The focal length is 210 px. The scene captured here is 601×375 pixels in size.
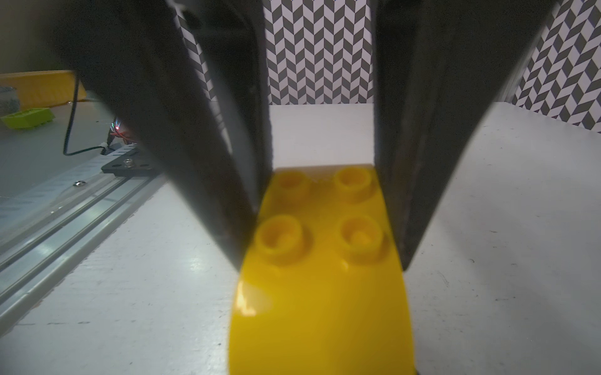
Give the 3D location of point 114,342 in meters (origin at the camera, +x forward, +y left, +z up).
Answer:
(0.112, 0.105, -0.075)

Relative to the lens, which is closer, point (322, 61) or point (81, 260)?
point (81, 260)

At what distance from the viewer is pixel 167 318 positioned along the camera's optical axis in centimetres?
12.2

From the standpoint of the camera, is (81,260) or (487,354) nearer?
(487,354)

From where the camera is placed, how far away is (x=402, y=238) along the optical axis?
60 millimetres

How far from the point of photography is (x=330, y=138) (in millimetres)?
355

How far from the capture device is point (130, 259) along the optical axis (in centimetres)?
15.7

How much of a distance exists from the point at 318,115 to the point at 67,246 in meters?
0.422

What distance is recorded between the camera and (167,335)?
0.115 m

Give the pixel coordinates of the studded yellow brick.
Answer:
[321,292]

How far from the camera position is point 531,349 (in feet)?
0.355

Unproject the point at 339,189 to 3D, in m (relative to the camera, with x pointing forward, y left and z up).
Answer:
(0.068, -0.009, 0.001)

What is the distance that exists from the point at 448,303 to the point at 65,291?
242 millimetres

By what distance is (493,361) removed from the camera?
0.341 feet

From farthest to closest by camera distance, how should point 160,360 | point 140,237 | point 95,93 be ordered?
point 140,237 > point 160,360 > point 95,93

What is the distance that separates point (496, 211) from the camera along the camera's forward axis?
0.661ft

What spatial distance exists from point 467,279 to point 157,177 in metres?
0.321

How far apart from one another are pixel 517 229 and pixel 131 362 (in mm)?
283
